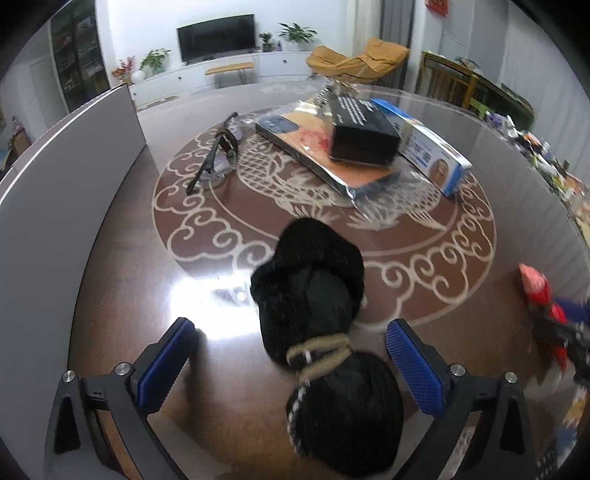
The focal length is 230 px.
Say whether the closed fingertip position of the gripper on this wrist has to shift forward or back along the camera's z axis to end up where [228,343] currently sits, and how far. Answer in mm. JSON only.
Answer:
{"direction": "back", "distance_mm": 28}

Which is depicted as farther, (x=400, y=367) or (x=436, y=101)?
(x=436, y=101)

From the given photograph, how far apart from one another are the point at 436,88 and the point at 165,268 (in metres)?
2.509

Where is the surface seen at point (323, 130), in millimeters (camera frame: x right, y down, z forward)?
(33, -122, 199)

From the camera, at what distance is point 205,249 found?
134mm

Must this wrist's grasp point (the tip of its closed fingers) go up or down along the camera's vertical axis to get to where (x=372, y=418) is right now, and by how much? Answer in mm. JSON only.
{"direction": "down", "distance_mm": 18}

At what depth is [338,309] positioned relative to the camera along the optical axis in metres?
0.084

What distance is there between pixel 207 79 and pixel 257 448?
9.345 ft

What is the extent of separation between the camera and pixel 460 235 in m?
0.140

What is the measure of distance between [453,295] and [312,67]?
6.511 ft

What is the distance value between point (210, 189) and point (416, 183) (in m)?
0.175

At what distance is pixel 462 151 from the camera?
22.7 centimetres

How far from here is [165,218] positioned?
150 millimetres

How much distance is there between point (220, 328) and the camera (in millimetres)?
107

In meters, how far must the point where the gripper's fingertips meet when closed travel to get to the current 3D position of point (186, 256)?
0.073

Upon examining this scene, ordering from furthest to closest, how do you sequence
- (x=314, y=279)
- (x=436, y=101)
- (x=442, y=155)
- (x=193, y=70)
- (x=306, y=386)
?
(x=193, y=70)
(x=436, y=101)
(x=442, y=155)
(x=314, y=279)
(x=306, y=386)

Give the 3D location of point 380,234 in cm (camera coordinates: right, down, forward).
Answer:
(5.9, -1.3, 13.9)

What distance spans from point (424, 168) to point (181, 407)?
0.251 meters

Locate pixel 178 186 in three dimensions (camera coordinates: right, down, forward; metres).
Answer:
(-0.095, -0.057, 0.171)

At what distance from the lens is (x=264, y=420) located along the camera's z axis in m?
0.082

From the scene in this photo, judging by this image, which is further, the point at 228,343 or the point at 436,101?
the point at 436,101

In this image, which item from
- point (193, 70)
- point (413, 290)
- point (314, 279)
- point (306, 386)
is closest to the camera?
point (306, 386)

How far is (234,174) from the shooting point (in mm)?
176

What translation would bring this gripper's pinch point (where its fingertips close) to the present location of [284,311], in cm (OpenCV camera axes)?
(-0.2, -1.3, -4.4)

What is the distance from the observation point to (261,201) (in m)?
0.156

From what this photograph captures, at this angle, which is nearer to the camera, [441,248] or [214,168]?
[441,248]

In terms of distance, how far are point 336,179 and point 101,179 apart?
0.677ft
